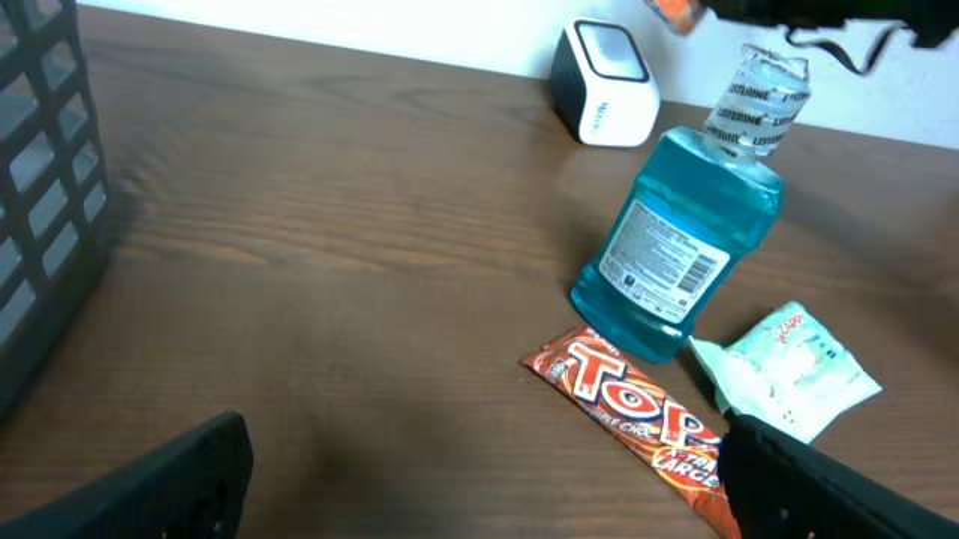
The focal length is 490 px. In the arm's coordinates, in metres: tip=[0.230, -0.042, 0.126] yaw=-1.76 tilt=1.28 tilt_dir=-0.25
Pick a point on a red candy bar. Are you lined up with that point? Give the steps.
Red candy bar: at (577, 364)
Spot straight below the gripper: below the picture
Error right in the picture ≈ 0.082 m
Error up in the picture ≈ 0.118 m
Picture right, in the arm's axes = (cos(yaw), sin(yaw)) = (cos(-1.76), sin(-1.76)) = (-0.188, -0.982)
Picture up, in the arm's axes = (-sin(yaw), cos(yaw)) = (0.982, -0.188)
Move = error right * picture right + error up * picture up = 0.082 * (-0.188, -0.982) + 0.118 * (0.982, -0.188) = (0.100, -0.103) m
Goal = tip + move = (0.230, -0.042) + (0.100, -0.103) = (0.330, -0.145) m
Distance to move = sqrt(0.100^2 + (-0.103)^2) = 0.144 m
Lined up (within 0.02 m)? 0.144 >= 0.02, so no
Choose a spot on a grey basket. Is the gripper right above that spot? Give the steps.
Grey basket: at (51, 150)
Spot straight below the gripper: below the picture
Error right in the picture ≈ -0.168 m
Error up in the picture ≈ 0.127 m
Picture right, in the arm's axes = (cos(yaw), sin(yaw)) = (cos(-1.76), sin(-1.76)) = (-0.188, -0.982)
Picture up, in the arm's axes = (-sin(yaw), cos(yaw)) = (0.982, -0.188)
Move = error right * picture right + error up * picture up = -0.168 * (-0.188, -0.982) + 0.127 * (0.982, -0.188) = (0.156, 0.141) m
Goal = tip + move = (0.230, -0.042) + (0.156, 0.141) = (0.386, 0.099) m
Distance to move = sqrt(0.156^2 + 0.141^2) = 0.210 m
Lined up (within 0.02 m)? 0.210 >= 0.02, so no
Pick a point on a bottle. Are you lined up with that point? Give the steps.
Bottle: at (705, 202)
Spot straight below the gripper: below the picture
Error right in the picture ≈ 0.117 m
Error up in the picture ≈ 0.151 m
Picture right, in the arm's axes = (cos(yaw), sin(yaw)) = (cos(-1.76), sin(-1.76)) = (-0.188, -0.982)
Picture up, in the arm's axes = (-sin(yaw), cos(yaw)) = (0.982, -0.188)
Move = error right * picture right + error up * picture up = 0.117 * (-0.188, -0.982) + 0.151 * (0.982, -0.188) = (0.126, -0.143) m
Goal = tip + move = (0.230, -0.042) + (0.126, -0.143) = (0.356, -0.185) m
Distance to move = sqrt(0.126^2 + (-0.143)^2) = 0.191 m
Lined up (within 0.02 m)? 0.191 >= 0.02, so no
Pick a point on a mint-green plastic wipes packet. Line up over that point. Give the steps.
Mint-green plastic wipes packet: at (790, 379)
Spot straight below the gripper: below the picture
Error right in the picture ≈ 0.214 m
Error up in the picture ≈ 0.121 m
Picture right, in the arm's axes = (cos(yaw), sin(yaw)) = (cos(-1.76), sin(-1.76)) = (-0.188, -0.982)
Picture up, in the arm's axes = (-sin(yaw), cos(yaw)) = (0.982, -0.188)
Move = error right * picture right + error up * picture up = 0.214 * (-0.188, -0.982) + 0.121 * (0.982, -0.188) = (0.079, -0.233) m
Goal = tip + move = (0.230, -0.042) + (0.079, -0.233) = (0.309, -0.275) m
Distance to move = sqrt(0.079^2 + (-0.233)^2) = 0.246 m
Lined up before the move (within 0.02 m)? 0.246 >= 0.02, so no
